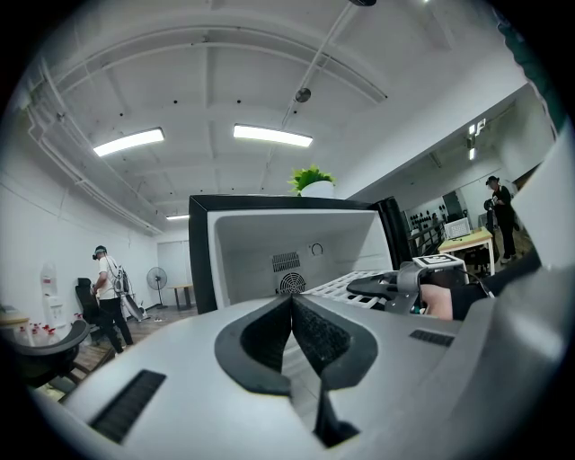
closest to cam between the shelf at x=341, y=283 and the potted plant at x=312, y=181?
Pretty sure it's the shelf.
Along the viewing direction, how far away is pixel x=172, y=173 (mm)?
2807 mm.
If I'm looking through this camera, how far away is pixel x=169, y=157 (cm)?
The depth is 230.8 cm.
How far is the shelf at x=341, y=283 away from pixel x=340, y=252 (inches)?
6.3 in
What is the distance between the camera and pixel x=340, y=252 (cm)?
I'd say 42.4 cm.
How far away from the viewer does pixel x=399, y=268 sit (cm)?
27.4 cm from the camera.
